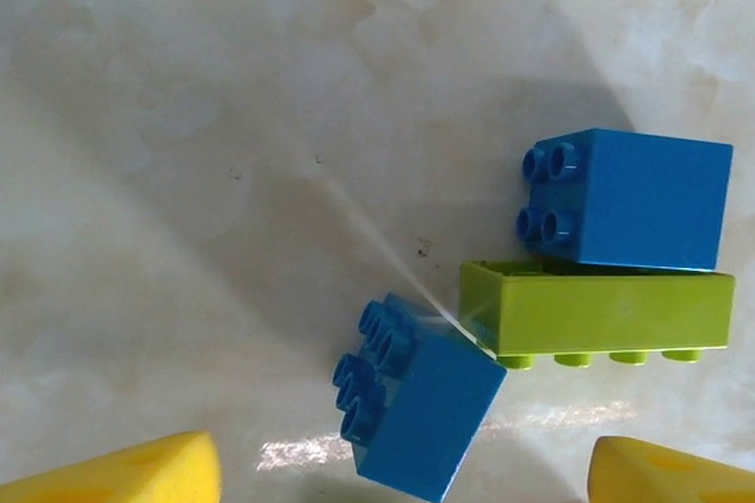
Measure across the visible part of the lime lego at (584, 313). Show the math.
True size: about 7.0 cm
Endpoints: (459, 316), (731, 310)
Apparent size = sqrt((731 - 459)^2 + (316 - 310)^2) = 272 px
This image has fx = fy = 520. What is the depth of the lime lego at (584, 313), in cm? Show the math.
Depth = focal length * true size / apparent size = 520 * 7.0 / 272 = 13.4 cm
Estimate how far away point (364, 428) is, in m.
0.11
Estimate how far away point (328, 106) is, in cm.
13.8
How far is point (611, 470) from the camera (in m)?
0.09
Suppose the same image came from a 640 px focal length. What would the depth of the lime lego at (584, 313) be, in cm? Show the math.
Depth = focal length * true size / apparent size = 640 * 7.0 / 272 = 16.5 cm
